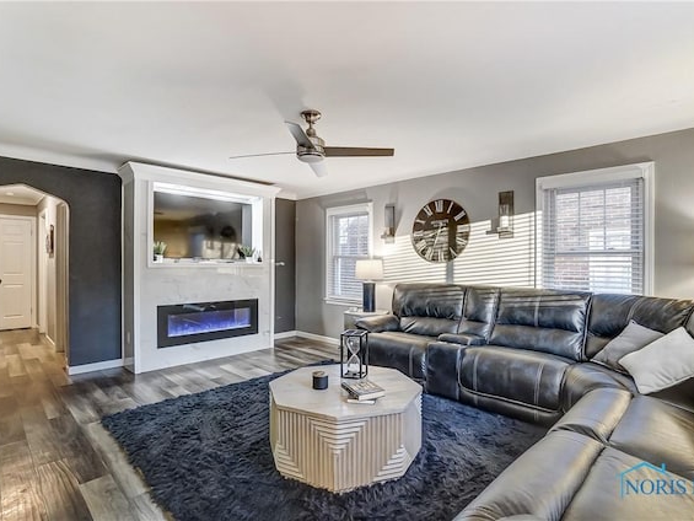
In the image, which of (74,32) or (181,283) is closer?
(74,32)

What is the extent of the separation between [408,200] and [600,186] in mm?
2183

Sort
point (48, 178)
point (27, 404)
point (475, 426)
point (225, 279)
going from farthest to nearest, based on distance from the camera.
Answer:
point (225, 279) → point (48, 178) → point (27, 404) → point (475, 426)

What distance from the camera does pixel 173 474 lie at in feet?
7.35

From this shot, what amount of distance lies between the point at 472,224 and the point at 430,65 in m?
2.50

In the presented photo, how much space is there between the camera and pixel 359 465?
80.9 inches

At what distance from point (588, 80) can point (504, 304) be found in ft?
6.94

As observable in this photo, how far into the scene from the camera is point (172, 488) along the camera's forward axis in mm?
2109

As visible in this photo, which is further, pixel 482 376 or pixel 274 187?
pixel 274 187

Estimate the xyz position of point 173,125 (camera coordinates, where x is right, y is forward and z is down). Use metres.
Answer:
(-1.48, 3.26, -1.15)

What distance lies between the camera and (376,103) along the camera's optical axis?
109 inches

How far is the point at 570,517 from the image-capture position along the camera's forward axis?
3.78 feet

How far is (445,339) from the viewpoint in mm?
3548

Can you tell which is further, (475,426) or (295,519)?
(475,426)

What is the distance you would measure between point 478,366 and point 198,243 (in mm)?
3731

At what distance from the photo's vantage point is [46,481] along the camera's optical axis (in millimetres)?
2229

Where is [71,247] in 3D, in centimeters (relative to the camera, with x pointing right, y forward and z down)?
(-312, 436, -15)

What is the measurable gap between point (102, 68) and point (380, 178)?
346cm

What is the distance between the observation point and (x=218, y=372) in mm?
4373

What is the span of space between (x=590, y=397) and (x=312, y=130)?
255 centimetres

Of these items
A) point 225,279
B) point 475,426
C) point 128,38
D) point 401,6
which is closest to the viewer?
point 401,6

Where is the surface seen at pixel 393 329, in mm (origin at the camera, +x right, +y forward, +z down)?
(553, 4384, 814)

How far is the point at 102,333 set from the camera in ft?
14.9
